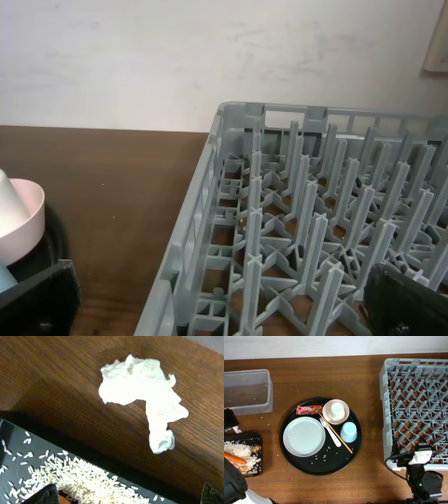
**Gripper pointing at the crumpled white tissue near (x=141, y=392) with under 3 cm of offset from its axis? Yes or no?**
Yes.

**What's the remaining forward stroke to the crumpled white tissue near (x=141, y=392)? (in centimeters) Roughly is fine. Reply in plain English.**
10 cm.

